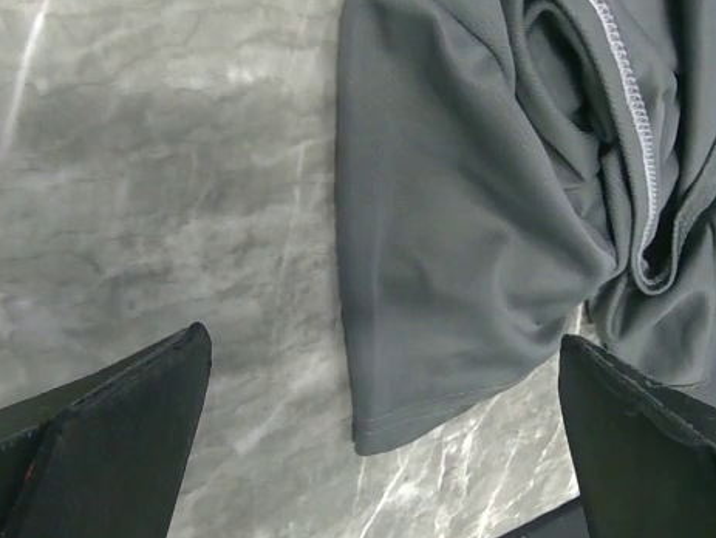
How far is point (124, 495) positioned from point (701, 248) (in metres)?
0.225

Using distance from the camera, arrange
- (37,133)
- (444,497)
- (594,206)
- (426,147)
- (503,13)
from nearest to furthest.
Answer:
1. (37,133)
2. (503,13)
3. (426,147)
4. (594,206)
5. (444,497)

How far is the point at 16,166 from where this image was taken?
0.478 feet

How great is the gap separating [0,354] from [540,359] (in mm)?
182

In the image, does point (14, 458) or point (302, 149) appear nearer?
point (14, 458)

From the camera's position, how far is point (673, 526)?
8.1cm

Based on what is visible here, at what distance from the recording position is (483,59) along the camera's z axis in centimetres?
17.3

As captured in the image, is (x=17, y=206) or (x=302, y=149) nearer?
(x=17, y=206)

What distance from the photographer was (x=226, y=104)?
16.7cm

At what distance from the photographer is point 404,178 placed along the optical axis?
0.202 m

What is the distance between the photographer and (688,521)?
0.076 m

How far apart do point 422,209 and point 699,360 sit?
0.557 ft

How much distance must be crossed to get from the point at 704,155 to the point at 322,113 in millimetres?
143

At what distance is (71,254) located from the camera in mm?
157

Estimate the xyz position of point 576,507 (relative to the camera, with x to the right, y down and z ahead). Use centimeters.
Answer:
(12.1, 13.2, 32.4)

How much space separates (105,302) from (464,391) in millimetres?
135

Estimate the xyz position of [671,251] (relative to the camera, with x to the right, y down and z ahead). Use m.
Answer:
(0.128, -0.007, 0.236)

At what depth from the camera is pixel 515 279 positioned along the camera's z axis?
22.1 centimetres

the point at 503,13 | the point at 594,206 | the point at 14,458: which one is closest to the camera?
the point at 14,458

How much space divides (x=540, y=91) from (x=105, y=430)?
0.152 m

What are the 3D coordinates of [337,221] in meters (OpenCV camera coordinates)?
(-0.006, -0.015, 0.195)

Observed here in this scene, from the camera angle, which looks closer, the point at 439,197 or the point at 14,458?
the point at 14,458

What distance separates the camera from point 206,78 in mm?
163
